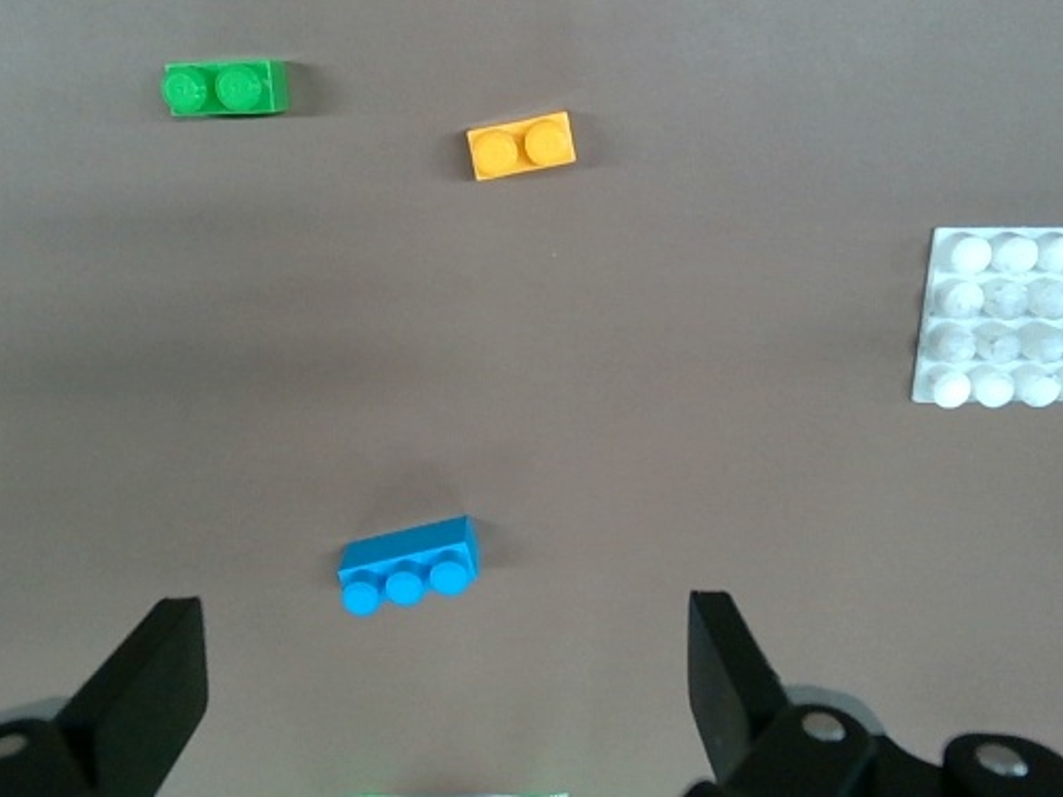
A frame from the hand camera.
From the camera's view, which of the two is not the leftmost: the green brick seen at (239, 85) or the yellow block seen at (530, 144)? -> the yellow block
Moving a pointer rightward across the image, is the green brick seen at (239, 85) reached after the yellow block seen at (530, 144)? -> no
